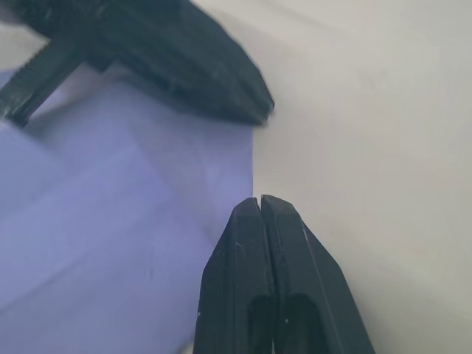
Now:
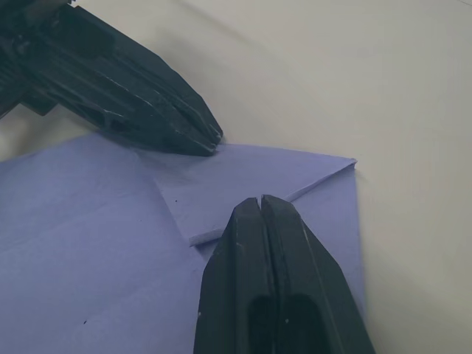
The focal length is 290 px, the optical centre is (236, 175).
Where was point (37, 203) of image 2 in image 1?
out of view
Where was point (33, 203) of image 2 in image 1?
out of view
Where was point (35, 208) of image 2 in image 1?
out of view
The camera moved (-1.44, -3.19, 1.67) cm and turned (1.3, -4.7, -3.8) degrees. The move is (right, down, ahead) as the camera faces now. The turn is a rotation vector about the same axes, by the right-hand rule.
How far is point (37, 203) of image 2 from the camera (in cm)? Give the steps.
Match in image 1: out of view, so can't triangulate
Estimated depth ≈ 11.0 cm
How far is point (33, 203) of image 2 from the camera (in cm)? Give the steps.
Match in image 1: out of view, so can't triangulate
Estimated depth ≈ 11.0 cm
